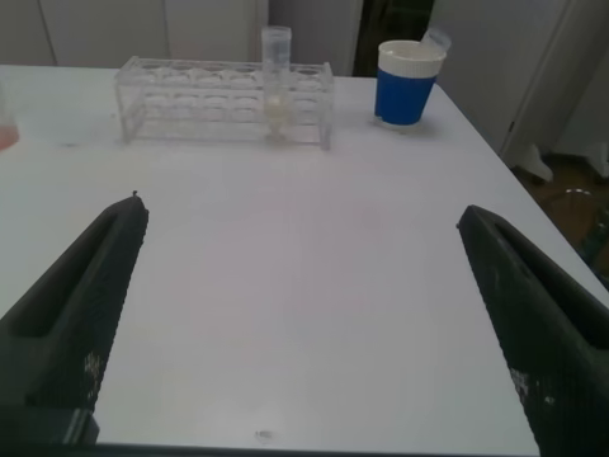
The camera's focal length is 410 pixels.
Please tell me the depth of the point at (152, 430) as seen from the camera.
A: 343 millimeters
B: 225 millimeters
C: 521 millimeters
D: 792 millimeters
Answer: B
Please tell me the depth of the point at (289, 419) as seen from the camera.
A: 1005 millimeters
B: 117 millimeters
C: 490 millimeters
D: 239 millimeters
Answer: D
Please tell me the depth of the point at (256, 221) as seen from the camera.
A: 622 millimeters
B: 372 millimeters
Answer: B
